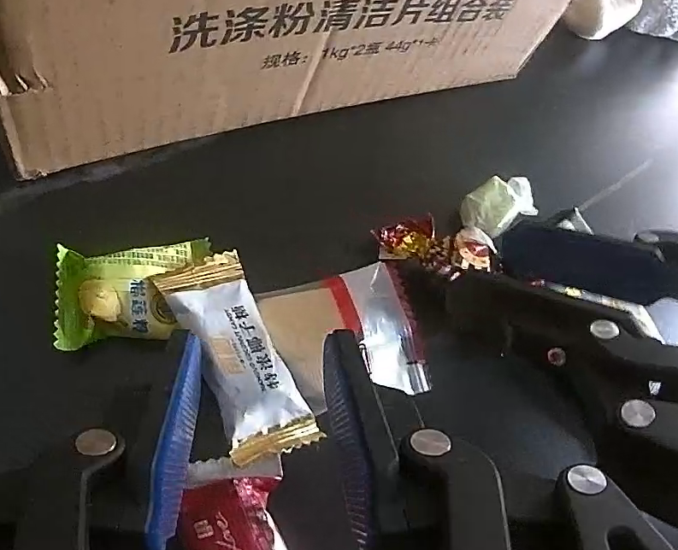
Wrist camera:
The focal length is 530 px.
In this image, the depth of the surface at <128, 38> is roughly 11.6 centimeters.
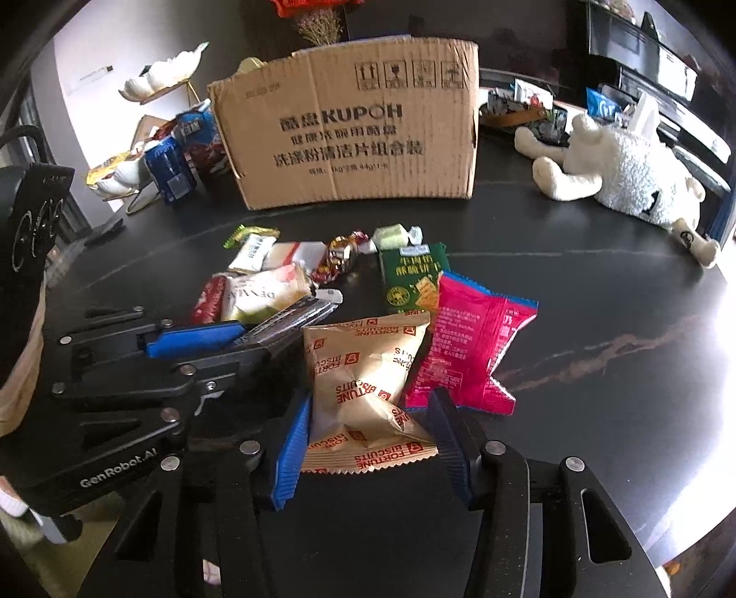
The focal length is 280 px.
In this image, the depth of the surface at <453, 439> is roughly 8.2 centimeters.
